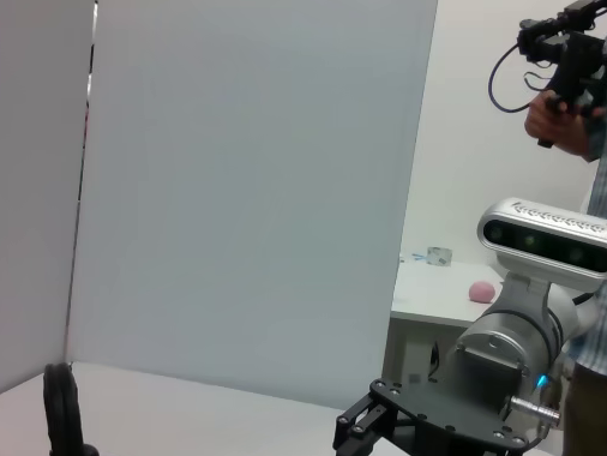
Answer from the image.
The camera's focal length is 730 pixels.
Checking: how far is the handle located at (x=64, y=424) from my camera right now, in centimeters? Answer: 37.0
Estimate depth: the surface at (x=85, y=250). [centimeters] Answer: 90.2
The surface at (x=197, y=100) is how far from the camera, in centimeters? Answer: 86.9
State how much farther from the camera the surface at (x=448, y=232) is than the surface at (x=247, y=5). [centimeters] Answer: 210.0
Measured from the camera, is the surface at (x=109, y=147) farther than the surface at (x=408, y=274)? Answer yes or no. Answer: No.
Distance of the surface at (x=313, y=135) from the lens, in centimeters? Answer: 85.5
